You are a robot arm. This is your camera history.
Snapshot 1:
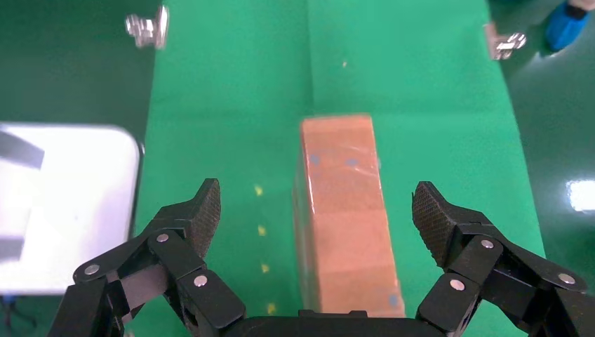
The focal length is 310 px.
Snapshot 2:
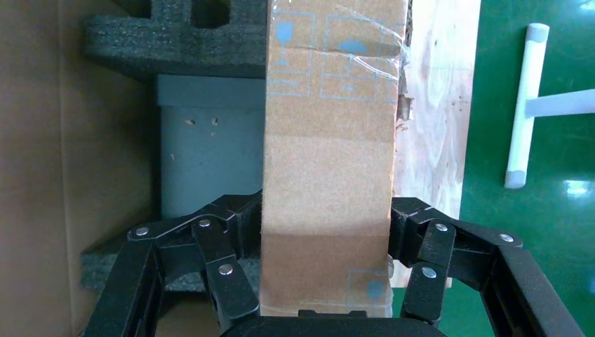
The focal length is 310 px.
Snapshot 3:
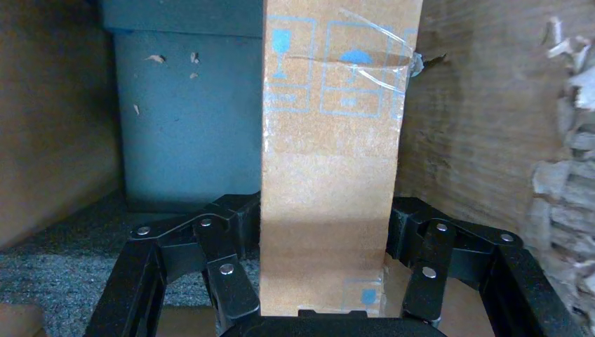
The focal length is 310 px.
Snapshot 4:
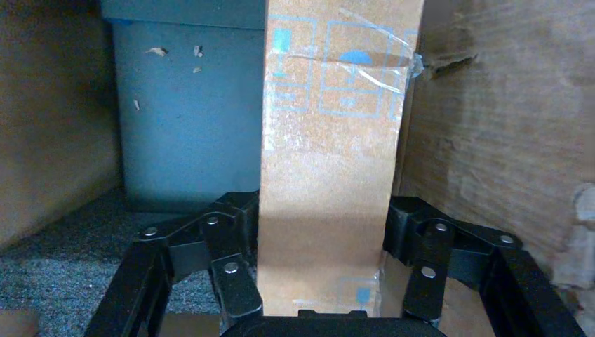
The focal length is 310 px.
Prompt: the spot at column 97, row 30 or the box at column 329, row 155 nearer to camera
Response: box at column 329, row 155

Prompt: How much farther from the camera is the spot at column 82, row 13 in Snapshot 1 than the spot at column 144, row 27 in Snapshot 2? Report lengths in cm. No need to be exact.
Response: 20

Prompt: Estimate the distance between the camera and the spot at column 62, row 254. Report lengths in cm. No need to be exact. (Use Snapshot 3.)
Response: 23

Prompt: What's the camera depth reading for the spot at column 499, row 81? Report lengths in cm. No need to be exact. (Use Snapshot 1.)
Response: 48

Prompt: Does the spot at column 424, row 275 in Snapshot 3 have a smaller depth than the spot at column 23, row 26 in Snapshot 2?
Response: yes

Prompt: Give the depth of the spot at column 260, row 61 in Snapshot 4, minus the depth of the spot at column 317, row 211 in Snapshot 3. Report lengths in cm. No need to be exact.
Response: 16

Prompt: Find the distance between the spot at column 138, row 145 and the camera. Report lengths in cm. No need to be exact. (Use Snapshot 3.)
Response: 31

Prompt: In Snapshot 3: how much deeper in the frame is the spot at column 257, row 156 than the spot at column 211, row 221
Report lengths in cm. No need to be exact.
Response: 21

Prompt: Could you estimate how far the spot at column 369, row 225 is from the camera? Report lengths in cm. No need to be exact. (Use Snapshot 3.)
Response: 12

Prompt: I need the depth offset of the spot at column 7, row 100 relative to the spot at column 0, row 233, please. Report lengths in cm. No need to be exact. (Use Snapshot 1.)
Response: 7

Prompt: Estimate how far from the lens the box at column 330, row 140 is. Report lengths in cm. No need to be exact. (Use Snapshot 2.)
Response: 12

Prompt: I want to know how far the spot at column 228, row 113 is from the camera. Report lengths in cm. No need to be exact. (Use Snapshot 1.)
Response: 46

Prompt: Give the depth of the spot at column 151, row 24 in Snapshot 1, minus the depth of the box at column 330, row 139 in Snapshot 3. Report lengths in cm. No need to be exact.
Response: 38

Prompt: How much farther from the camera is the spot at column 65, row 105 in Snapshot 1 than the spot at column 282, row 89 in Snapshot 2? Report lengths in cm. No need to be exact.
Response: 35

